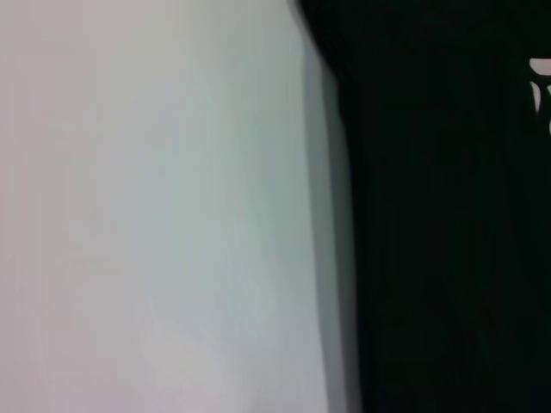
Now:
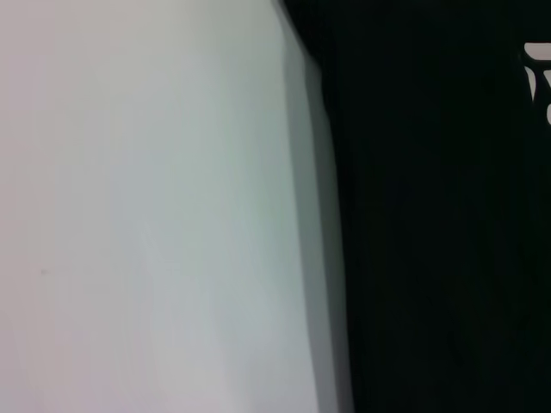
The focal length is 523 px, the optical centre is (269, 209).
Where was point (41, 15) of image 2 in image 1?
[81, 36]
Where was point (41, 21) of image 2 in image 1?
[81, 41]
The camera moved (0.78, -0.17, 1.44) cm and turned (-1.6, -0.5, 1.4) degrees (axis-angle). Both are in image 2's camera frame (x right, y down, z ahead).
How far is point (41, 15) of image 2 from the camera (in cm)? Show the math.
Same point in image 1: (81, 36)
Lens distortion: small
Corrected for the turn = (81, 36) rotated by (1.6, 0.5, -1.4) degrees = (80, 25)
Shift in x = 80 - 41 = 39 px
Pixels from centre = 80 - 269 = -189 px
Depth = (focal length * move right - pixels from centre * move ahead) / shift = (523 * 0.78 - (-189) * 1.44) / 39 = (407.94 - (-272.16)) / 39 = 680.1 / 39 = 17.4 cm
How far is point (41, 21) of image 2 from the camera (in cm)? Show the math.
Same point in image 1: (81, 41)
Lens distortion: small
Corrected for the turn = (81, 41) rotated by (1.6, 0.5, -1.4) degrees = (80, 30)
Shift in x = 80 - 41 = 39 px
Pixels from centre = 80 - 269 = -189 px
Depth = (focal length * move right - pixels from centre * move ahead) / shift = (523 * 0.78 - (-189) * 1.44) / 39 = (407.94 - (-272.16)) / 39 = 680.1 / 39 = 17.4 cm
